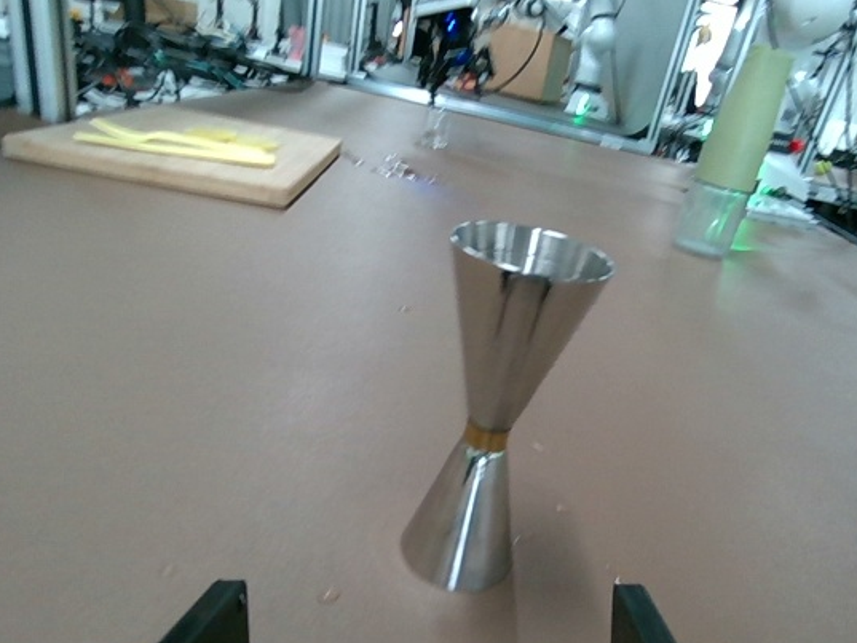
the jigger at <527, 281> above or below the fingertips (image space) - Above
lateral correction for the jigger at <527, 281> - Right
